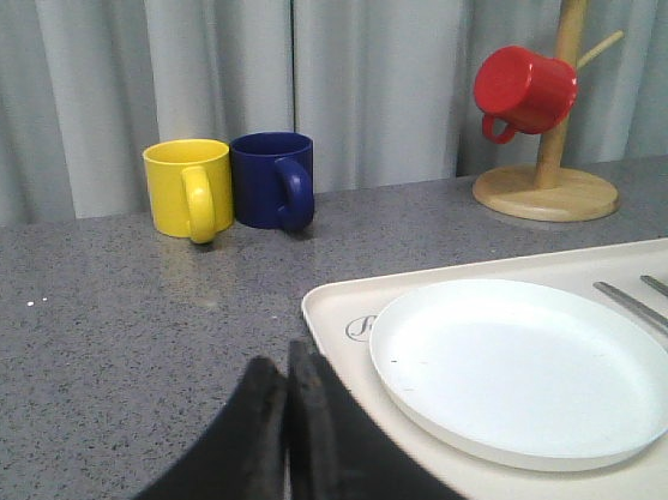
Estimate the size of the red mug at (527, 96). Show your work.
Real size ≈ 8.6 cm
Opposite edges: (516, 45), (536, 132)
Size in pixels = √((536 - 516)² + (132 - 45)²) = 89 px
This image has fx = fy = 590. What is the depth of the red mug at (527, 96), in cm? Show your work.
Depth = focal length × real size / size in pixels = 590 × 8.6 / 89 = 57.0 cm
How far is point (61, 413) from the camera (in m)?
0.378
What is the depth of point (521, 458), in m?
0.315
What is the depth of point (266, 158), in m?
0.580
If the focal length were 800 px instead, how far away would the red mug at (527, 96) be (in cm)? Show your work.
Depth = focal length × real size / size in pixels = 800 × 8.6 / 89 = 77.3 cm
